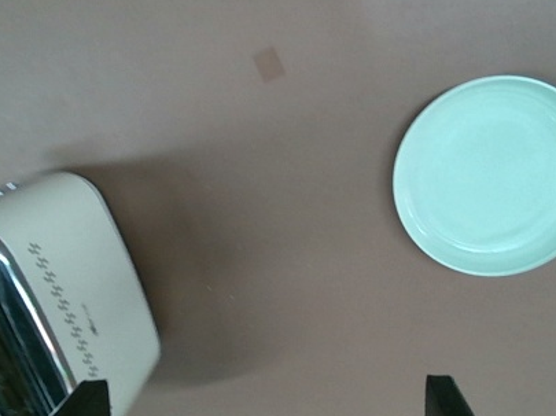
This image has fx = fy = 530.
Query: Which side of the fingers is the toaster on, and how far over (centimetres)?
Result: 20.8 cm left
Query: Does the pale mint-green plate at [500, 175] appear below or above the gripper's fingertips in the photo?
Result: above
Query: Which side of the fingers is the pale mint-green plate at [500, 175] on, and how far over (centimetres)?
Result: 20.3 cm right
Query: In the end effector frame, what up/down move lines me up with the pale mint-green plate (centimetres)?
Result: 4.4 cm up
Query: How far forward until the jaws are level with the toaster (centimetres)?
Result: around 24.0 cm
